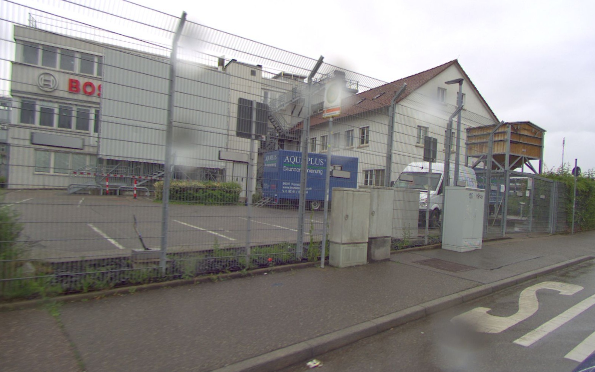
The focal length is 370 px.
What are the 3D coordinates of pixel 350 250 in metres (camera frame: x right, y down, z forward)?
(0.95, 1.14, 6.87)

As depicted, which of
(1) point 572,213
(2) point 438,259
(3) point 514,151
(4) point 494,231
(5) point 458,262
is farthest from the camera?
(3) point 514,151

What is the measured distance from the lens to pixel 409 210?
31.9ft

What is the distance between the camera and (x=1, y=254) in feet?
13.2

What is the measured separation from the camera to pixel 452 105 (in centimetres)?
2856

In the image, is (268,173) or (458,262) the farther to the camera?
(268,173)

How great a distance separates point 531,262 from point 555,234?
8386 millimetres

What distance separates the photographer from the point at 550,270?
788cm

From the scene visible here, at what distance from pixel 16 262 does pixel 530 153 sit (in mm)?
22204

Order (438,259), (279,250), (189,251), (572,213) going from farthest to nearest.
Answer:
(572,213) → (438,259) → (279,250) → (189,251)

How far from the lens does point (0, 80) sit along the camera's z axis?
378 cm

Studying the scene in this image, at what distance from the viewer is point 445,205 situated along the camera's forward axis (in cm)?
984

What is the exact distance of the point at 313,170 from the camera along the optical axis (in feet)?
62.1

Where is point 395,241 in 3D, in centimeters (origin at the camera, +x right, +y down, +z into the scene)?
(225, 123, 870)

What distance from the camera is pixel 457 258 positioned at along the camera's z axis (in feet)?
27.0

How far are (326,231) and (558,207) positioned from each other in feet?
45.1

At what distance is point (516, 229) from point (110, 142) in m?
22.8

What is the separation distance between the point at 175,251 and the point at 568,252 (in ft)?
32.7

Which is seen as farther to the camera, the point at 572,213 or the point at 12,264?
the point at 572,213

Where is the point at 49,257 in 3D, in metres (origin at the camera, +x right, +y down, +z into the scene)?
(-3.08, 0.85, 4.44)

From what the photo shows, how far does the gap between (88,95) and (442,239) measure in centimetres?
869

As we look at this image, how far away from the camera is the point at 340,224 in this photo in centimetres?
682

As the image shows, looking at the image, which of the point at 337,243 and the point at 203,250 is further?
the point at 337,243
